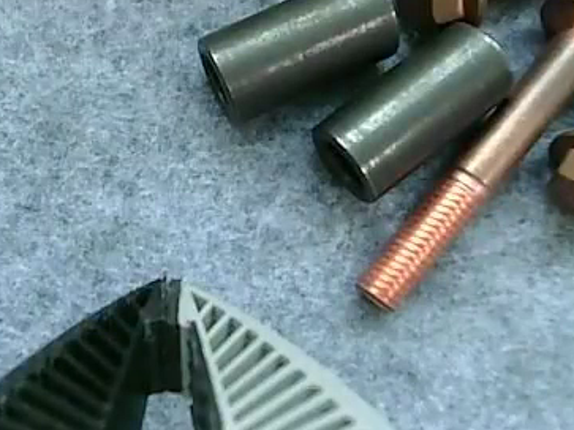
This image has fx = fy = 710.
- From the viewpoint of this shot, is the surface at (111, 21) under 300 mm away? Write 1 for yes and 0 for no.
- 1
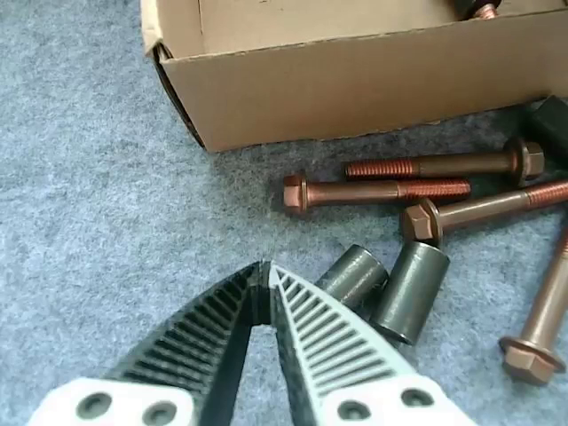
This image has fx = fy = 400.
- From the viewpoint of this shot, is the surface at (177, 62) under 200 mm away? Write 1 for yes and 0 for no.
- 1
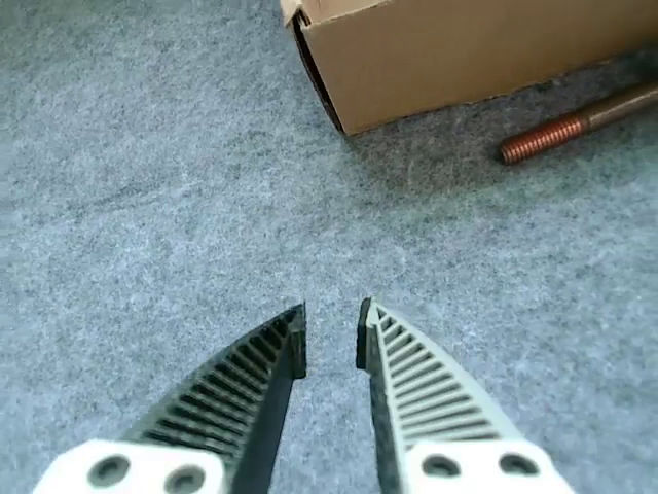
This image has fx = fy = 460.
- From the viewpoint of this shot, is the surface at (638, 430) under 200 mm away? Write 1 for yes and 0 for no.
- 1
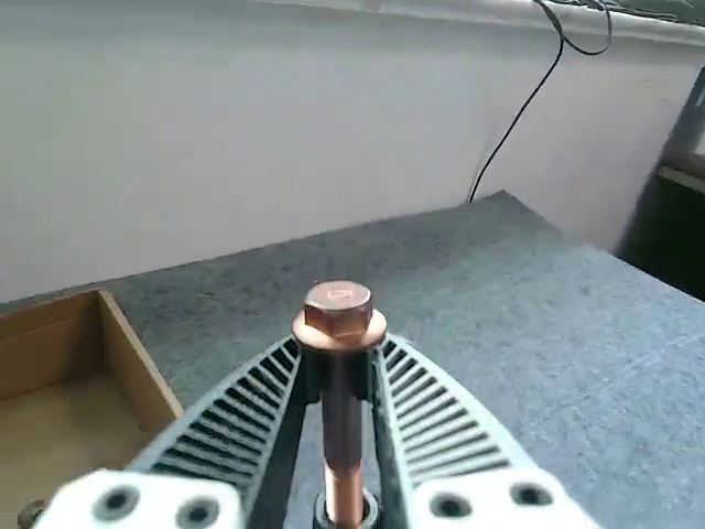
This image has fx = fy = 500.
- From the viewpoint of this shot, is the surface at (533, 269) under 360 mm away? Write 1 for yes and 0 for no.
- 0
